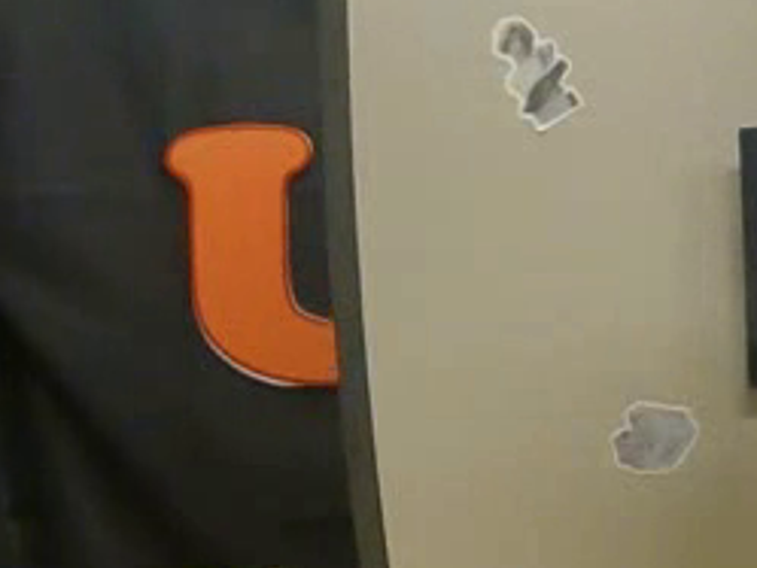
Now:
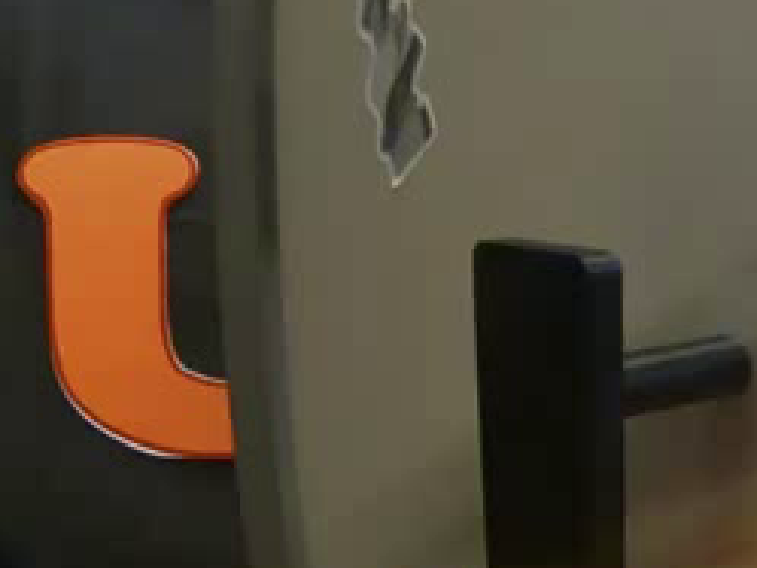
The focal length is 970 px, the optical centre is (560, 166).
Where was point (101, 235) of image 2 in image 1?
[234, 204]
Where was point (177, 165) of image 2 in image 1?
[296, 147]
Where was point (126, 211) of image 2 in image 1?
[254, 184]
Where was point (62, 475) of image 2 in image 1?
[196, 404]
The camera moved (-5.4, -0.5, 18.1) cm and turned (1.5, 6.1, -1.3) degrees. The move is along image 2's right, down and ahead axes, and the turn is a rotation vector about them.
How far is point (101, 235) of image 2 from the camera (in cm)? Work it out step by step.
In image 1: (234, 204)
Lens distortion: too large to triangulate
Depth by eye ≈ 72.1 cm
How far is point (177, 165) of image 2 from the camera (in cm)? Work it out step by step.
In image 1: (296, 147)
Lens distortion: too large to triangulate
Depth by eye ≈ 73.3 cm
